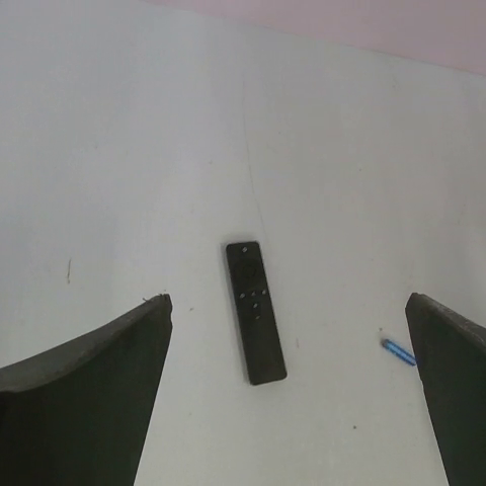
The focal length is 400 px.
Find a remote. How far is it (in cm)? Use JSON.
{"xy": [261, 341], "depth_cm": 39.7}
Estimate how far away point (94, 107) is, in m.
0.44
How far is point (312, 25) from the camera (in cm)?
57.4
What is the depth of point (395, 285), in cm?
47.9
